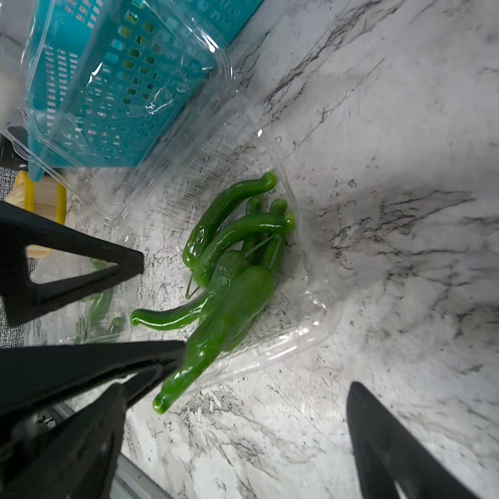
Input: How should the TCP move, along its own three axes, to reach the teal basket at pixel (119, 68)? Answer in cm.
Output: 9.2 centimetres left / 10.3 centimetres up / 18.8 centimetres forward
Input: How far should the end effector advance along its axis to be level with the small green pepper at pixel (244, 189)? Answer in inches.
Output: About 5.0 inches
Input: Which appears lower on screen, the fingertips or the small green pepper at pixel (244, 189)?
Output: The fingertips
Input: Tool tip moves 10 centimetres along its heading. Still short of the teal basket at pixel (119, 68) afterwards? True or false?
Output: True
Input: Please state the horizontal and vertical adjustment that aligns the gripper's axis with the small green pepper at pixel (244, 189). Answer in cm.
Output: 0.5 centimetres right / 3.1 centimetres up
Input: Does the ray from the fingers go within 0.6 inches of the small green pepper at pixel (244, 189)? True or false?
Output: False
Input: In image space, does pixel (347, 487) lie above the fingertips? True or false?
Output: False
